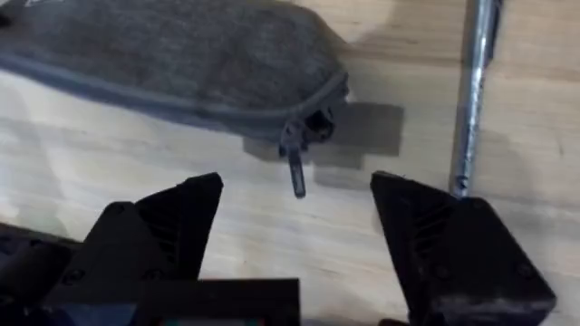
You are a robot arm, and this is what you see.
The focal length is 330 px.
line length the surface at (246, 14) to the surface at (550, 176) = 22.7 centimeters
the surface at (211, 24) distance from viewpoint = 18.5 centimeters
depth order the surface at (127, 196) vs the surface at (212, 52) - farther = the surface at (127, 196)
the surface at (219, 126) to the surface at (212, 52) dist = 3.9 centimeters
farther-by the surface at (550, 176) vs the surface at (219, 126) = 4.9 centimeters
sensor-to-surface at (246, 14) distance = 19.5 centimeters
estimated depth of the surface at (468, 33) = 20.0 centimeters
